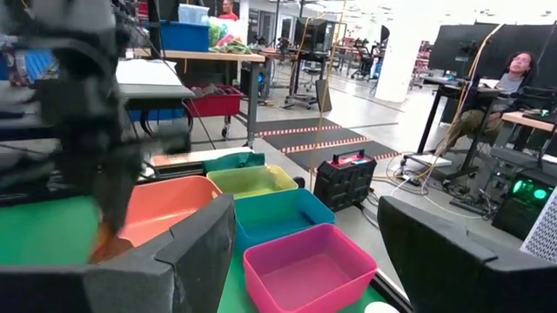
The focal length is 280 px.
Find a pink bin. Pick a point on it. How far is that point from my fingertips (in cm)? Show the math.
Where the fingertips would meet: pixel (310, 206), depth ≈ 10.9 cm
Pink bin: pixel (310, 270), depth ≈ 51.1 cm
Forward = object depth − fingertip depth = 51.1 − 10.9 = 40.2 cm
Right of the fingertips ≈ 3.9 cm
Down from the fingertips ≈ 18.8 cm
Total distance = √(forward² + right² + down²) = √(40.2² + 3.9² + 18.8²) = 44.5 cm
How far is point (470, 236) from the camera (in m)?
0.069
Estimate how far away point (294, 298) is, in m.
0.455
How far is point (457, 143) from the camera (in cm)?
367.8
